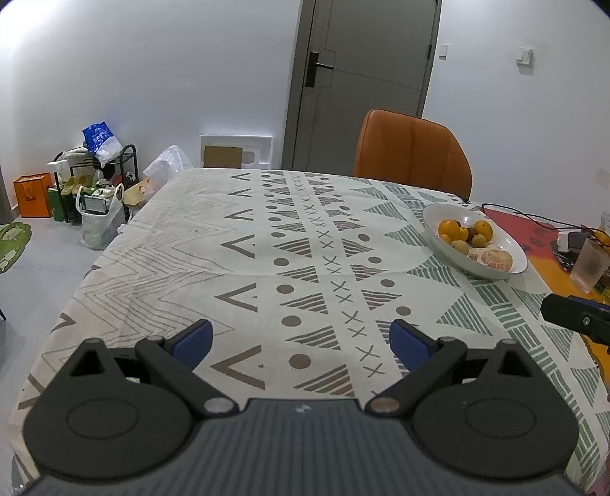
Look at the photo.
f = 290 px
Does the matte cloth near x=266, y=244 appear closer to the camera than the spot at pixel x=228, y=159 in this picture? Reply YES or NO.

YES

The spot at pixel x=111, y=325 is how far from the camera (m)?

0.222

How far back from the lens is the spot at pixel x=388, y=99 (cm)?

157.4

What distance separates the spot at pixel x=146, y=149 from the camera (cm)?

158.2

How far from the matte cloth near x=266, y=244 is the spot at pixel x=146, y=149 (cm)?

171.4

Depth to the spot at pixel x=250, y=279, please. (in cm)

31.1

